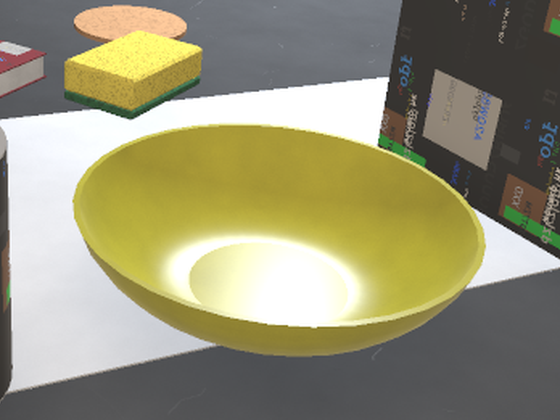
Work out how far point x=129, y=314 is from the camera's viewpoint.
about 0.430 meters
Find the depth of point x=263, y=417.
about 0.382 meters
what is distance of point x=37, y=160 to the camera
about 0.553 meters
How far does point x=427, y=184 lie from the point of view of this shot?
about 0.484 meters
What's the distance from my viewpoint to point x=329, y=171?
about 0.514 meters
